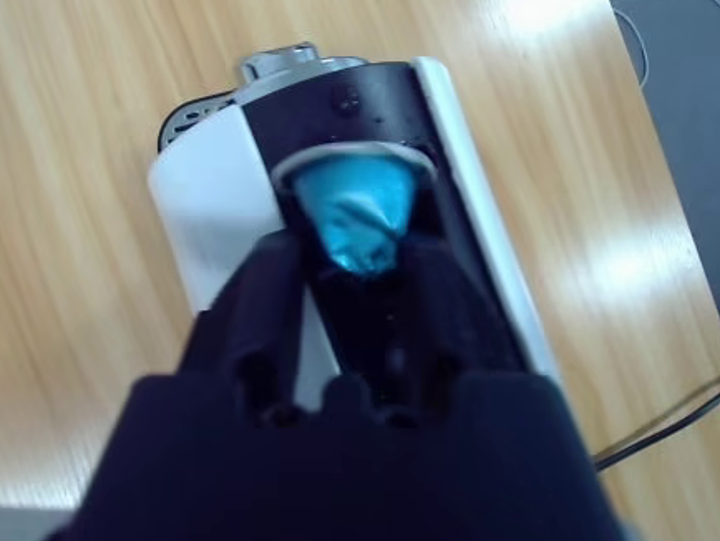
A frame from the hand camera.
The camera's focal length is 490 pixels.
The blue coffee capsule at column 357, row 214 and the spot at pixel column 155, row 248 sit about 240 mm from each other.
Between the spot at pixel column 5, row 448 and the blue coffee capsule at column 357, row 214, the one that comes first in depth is the blue coffee capsule at column 357, row 214.
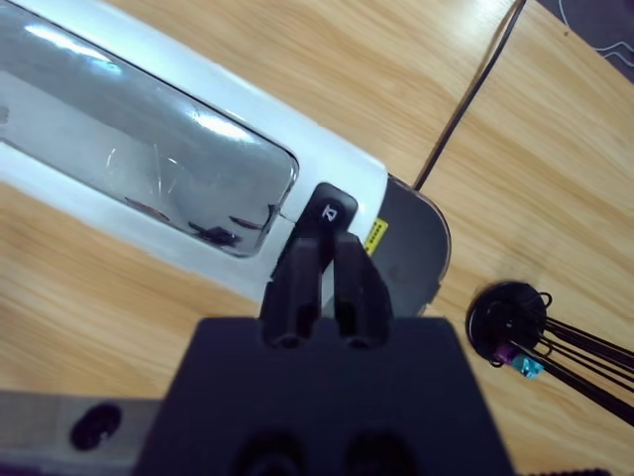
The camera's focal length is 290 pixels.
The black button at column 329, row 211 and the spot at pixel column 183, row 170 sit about 60 mm from each other.
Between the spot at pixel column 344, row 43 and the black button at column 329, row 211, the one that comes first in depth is the black button at column 329, row 211.
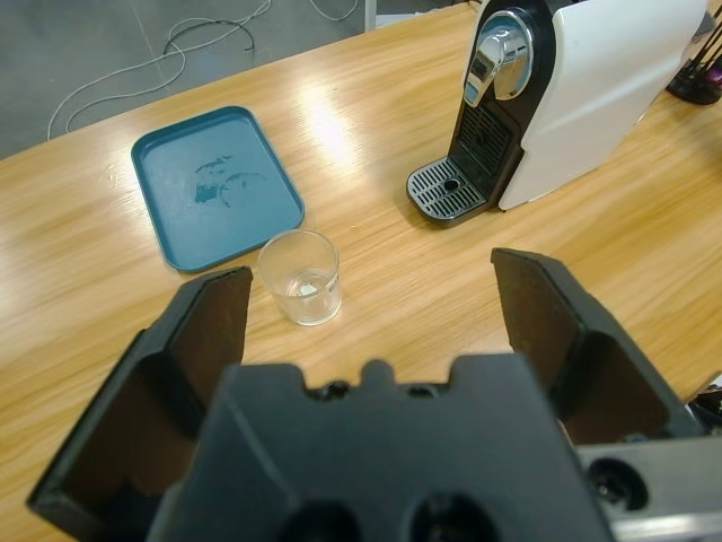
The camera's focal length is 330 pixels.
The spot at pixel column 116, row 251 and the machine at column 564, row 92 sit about 491 mm from each other.
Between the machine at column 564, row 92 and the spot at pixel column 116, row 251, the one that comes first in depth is the machine at column 564, row 92.
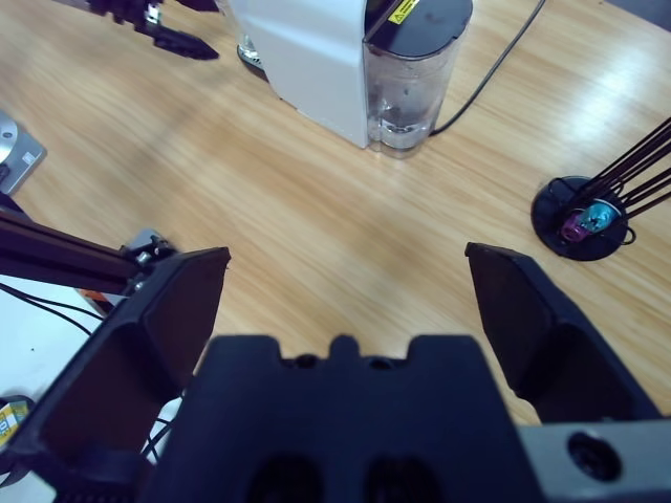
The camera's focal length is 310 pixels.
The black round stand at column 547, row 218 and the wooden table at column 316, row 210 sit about 295 mm from each other.
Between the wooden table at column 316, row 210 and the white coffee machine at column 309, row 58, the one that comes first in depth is the white coffee machine.
